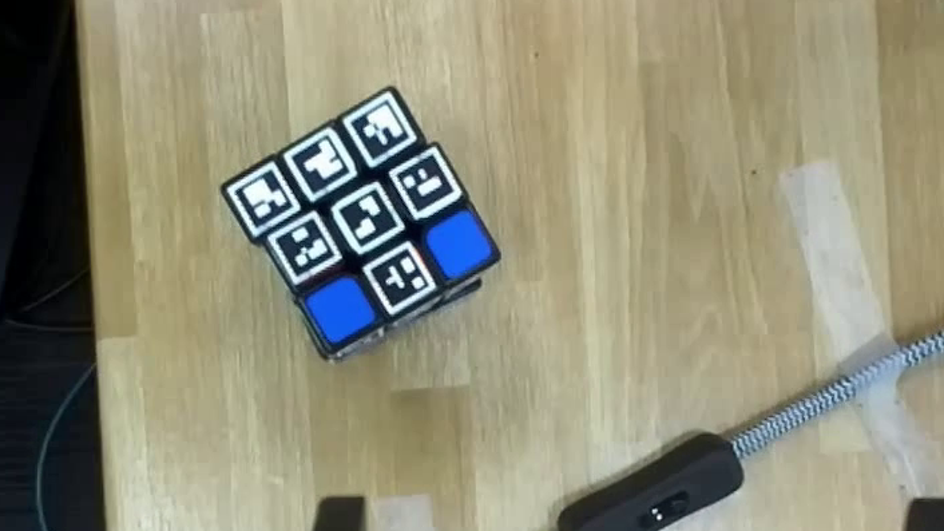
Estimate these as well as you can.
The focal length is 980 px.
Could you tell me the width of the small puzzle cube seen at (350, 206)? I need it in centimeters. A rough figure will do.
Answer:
5
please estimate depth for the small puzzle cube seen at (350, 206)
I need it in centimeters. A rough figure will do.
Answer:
26
